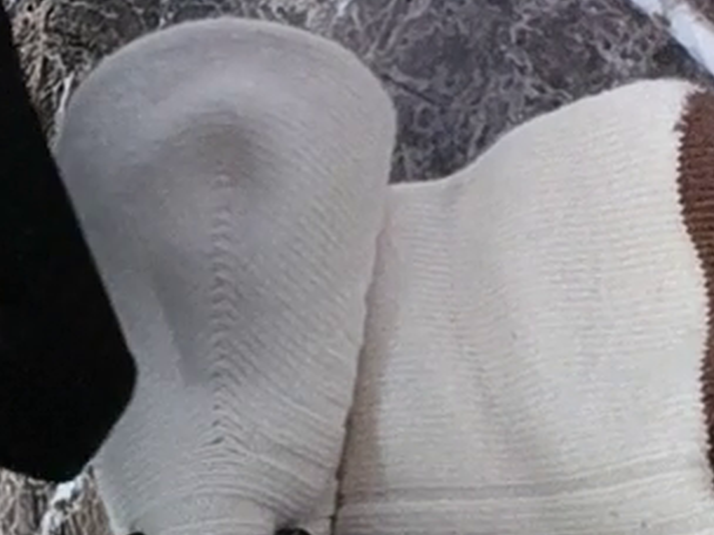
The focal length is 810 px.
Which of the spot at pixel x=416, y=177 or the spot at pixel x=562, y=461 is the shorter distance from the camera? spot at pixel x=562, y=461
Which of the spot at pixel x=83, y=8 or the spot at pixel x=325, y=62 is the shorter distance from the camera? spot at pixel x=325, y=62
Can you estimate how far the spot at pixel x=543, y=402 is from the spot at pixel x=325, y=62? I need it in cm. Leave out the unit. 4.8
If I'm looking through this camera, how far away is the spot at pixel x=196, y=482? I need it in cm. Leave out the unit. 8.8
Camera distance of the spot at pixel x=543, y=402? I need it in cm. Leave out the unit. 9.0
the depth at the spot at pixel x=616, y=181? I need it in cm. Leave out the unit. 9.0
